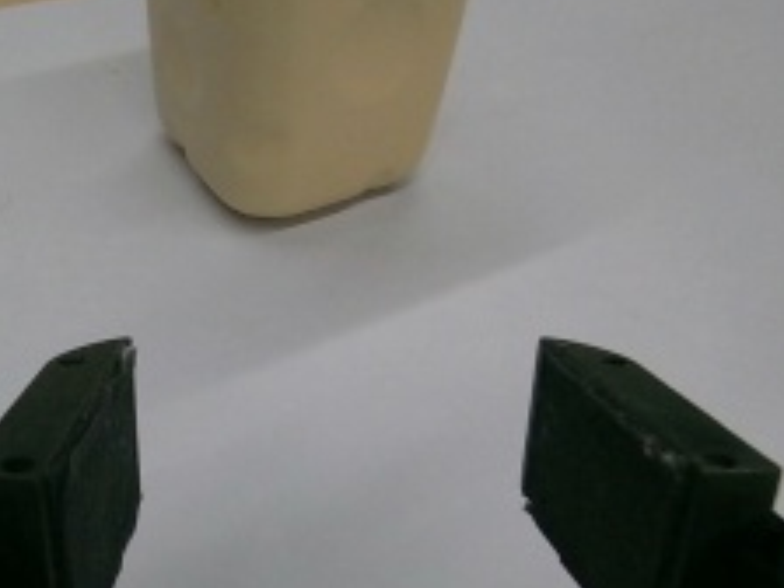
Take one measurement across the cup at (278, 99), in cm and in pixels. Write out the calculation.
True span ≈ 9.9 cm
Edges: (155, 99), (439, 99)
Apparent span = 439 − 155 = 284 px
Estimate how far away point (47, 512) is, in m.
0.074
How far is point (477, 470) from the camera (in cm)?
20.7
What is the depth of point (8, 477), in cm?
7.3
